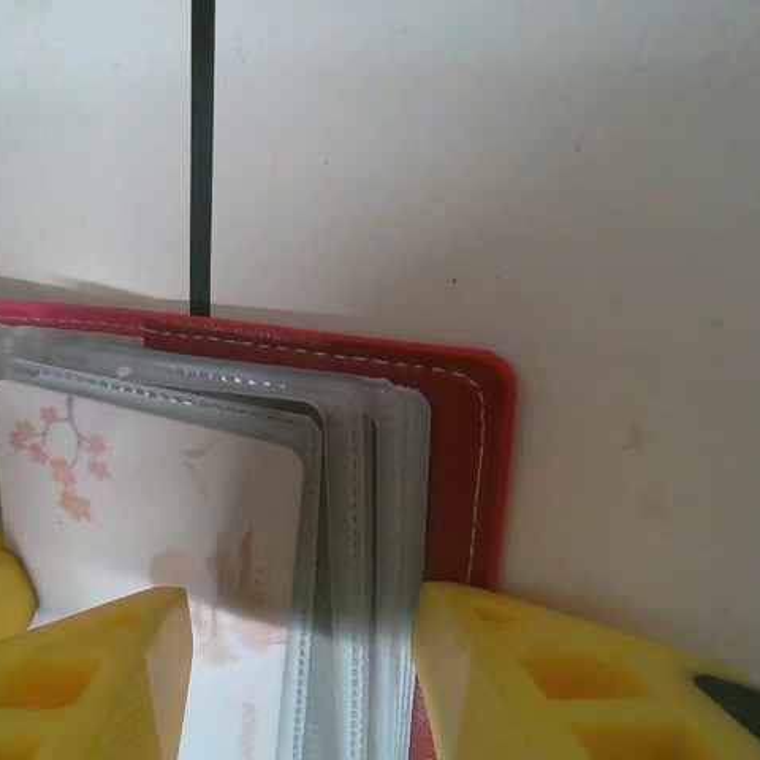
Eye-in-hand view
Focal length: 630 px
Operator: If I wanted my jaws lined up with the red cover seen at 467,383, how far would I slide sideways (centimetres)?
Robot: Right 2.1 cm.
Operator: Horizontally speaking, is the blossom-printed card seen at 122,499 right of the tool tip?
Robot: No.
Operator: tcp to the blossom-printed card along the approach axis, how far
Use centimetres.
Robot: 1.4 cm.
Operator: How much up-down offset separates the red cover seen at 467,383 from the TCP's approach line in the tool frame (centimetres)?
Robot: Up 3.6 cm.
